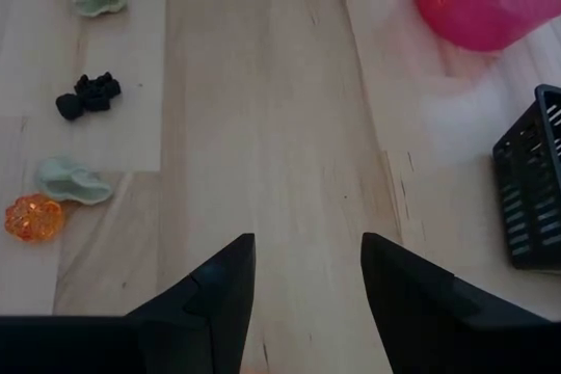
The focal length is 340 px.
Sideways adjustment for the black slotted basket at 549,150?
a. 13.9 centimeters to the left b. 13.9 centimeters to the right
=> b
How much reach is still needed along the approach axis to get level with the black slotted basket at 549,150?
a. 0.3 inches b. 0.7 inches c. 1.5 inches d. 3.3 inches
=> d
